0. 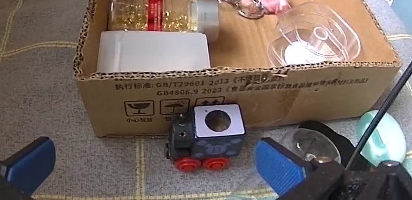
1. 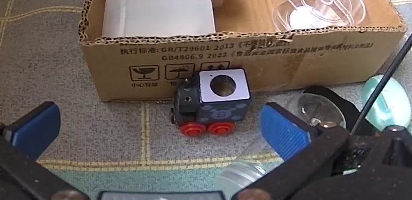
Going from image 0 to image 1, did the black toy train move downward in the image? No.
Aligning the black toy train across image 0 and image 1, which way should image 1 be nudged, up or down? Down.
